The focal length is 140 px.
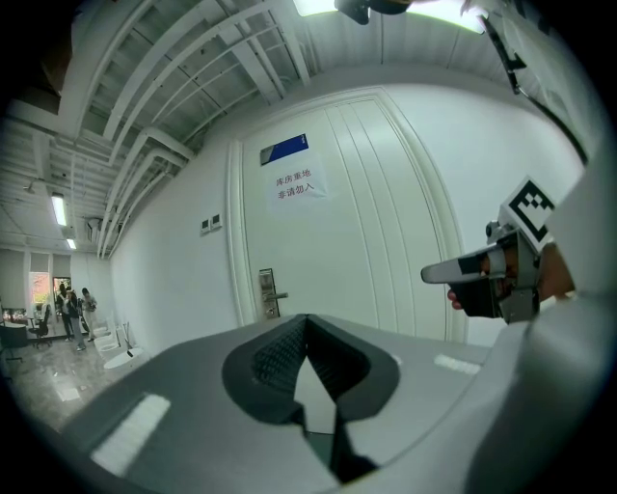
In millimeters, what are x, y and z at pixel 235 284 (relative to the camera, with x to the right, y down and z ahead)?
(-378, 197, 698)

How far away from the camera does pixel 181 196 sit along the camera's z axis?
0.960 meters

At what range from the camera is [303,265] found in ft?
2.062

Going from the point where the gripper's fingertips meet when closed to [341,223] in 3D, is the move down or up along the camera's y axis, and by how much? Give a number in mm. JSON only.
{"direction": "up", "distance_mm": 150}

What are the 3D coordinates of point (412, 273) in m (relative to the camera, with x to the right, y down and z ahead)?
(0.411, 0.108, 0.502)

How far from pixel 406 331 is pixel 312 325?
0.633 m

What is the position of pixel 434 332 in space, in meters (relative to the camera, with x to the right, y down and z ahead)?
(0.528, 0.363, 0.444)

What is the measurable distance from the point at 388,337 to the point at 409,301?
0.584 metres

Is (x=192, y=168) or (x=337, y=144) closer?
(x=337, y=144)

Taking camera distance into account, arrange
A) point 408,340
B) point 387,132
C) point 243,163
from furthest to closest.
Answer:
point 243,163 → point 387,132 → point 408,340

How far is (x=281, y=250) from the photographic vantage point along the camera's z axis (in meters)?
0.661

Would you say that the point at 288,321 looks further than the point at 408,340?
Yes

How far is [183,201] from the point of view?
0.942 meters

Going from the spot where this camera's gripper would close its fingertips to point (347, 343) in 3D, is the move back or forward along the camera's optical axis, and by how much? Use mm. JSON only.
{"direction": "back", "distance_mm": 45}

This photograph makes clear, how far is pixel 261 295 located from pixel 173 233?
39.67 inches

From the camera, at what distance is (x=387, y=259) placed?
1.761ft

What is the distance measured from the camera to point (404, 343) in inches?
2.31

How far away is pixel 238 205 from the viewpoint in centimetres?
74.7

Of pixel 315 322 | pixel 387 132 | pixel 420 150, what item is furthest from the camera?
pixel 387 132

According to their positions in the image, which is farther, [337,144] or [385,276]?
[337,144]

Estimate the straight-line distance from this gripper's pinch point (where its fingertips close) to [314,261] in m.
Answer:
0.506

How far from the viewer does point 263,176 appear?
725 mm

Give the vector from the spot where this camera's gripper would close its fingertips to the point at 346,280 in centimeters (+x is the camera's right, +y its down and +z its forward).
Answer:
(14.7, 8.6, 46.5)

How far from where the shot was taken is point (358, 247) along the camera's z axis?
0.572 metres

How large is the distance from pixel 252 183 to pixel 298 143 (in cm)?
33.6

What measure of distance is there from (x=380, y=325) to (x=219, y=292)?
0.849m

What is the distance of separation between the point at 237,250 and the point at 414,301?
33.48 inches
